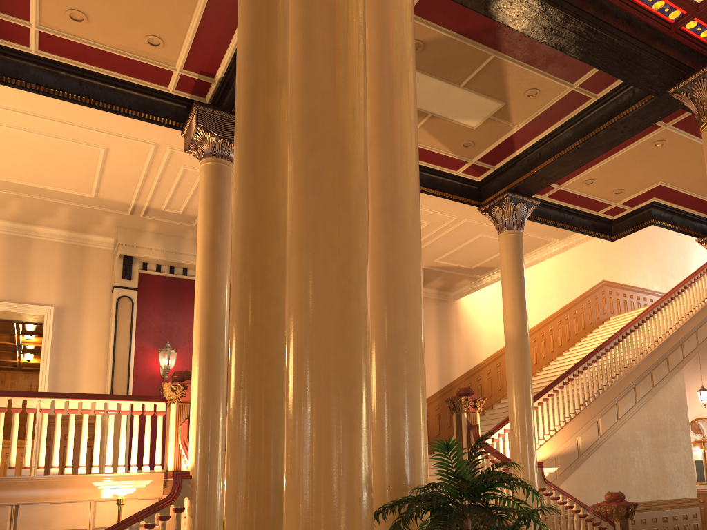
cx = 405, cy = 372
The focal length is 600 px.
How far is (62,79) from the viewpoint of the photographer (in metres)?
6.15

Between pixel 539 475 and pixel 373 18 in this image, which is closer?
pixel 373 18

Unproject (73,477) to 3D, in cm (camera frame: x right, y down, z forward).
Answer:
(-348, 112, 641)

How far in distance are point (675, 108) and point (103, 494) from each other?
24.9ft

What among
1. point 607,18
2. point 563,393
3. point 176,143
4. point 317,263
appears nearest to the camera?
point 317,263

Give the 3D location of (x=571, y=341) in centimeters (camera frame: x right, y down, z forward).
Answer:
(466, -82, 1644)

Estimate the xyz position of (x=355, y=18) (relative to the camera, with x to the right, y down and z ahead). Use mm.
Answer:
(-221, -1544, 2625)

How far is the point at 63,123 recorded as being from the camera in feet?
23.7

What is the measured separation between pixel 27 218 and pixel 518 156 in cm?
781

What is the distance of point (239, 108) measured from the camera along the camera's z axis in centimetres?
332

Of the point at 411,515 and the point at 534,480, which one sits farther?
the point at 534,480

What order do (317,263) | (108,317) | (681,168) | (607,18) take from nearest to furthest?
(317,263) < (607,18) < (681,168) < (108,317)

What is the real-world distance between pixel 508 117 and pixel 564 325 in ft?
32.2

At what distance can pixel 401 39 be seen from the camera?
12.6ft

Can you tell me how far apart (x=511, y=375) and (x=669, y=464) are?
17.8 ft

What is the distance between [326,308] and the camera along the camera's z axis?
2.33 m

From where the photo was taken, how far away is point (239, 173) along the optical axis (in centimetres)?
324

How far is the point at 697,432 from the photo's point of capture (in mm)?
17384

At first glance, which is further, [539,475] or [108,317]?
[108,317]

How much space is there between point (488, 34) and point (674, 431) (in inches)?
354

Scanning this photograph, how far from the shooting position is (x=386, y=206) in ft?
11.9

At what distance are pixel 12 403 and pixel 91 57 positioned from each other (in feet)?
11.8

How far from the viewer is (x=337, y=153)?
2457 millimetres
